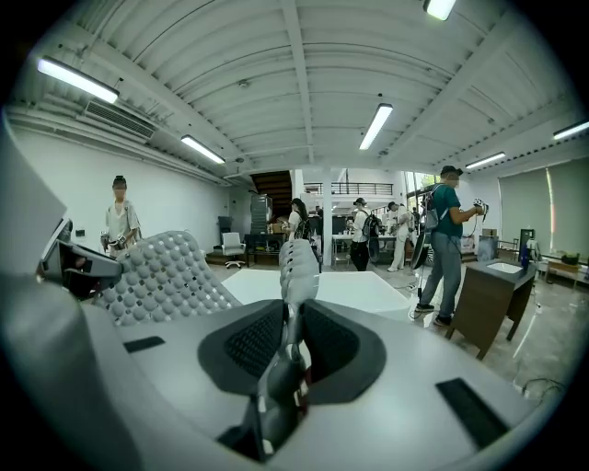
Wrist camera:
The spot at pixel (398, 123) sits 6.0 ft from the camera.
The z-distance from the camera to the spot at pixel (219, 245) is 16.1 ft.
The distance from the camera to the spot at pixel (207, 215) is 13.9 ft.
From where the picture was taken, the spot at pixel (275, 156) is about 11.7 ft away.
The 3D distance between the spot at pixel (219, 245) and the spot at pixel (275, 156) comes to 12.2 ft.
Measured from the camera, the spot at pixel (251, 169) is 12.7 ft away.
